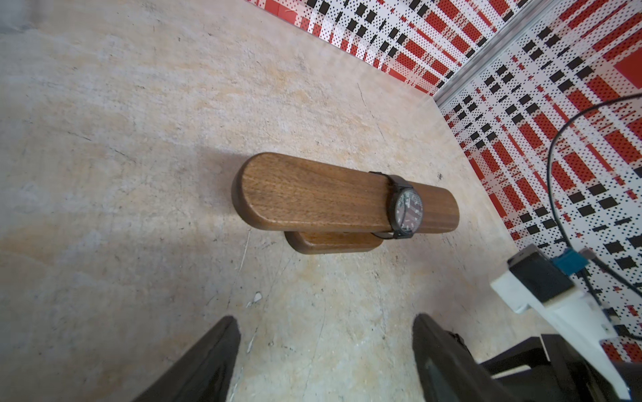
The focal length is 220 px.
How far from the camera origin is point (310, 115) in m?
0.34

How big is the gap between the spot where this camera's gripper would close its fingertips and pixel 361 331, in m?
0.15

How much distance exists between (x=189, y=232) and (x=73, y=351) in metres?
0.09

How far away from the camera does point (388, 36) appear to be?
1.892 ft

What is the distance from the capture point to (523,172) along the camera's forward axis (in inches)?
23.51

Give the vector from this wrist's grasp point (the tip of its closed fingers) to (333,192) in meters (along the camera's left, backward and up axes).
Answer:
(-0.007, -0.075, 0.055)

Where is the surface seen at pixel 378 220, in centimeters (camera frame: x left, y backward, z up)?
(-4.5, -19.0, -1.7)

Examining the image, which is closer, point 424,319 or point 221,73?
point 424,319

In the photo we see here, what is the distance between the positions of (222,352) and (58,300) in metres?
0.13

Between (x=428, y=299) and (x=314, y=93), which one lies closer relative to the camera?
(x=428, y=299)

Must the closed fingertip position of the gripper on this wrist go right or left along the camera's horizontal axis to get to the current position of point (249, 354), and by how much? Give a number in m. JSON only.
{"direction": "left", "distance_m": 0.056}

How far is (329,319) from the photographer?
0.21 meters

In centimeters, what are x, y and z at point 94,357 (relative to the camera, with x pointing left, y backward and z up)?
(13.3, -13.0, -8.6)

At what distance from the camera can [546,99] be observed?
56.4 cm

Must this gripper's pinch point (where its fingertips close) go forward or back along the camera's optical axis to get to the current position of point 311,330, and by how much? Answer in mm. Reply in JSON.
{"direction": "forward", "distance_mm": 105}

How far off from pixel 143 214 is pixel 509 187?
30.99 inches

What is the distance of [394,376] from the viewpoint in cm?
22.2

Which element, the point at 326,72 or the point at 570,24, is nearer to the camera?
the point at 326,72

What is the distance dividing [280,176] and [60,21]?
0.26 meters

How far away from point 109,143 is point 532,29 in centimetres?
90.8

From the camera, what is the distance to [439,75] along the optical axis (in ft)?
2.29

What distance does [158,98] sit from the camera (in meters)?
0.22

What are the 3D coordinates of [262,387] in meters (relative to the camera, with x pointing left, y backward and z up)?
(0.045, -0.164, -0.128)

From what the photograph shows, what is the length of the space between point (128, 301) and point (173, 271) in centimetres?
2.9

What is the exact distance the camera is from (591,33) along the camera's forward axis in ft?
1.67

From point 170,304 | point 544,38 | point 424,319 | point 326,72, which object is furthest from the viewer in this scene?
point 544,38

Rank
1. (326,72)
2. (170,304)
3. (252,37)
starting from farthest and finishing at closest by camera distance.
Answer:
1. (326,72)
2. (252,37)
3. (170,304)
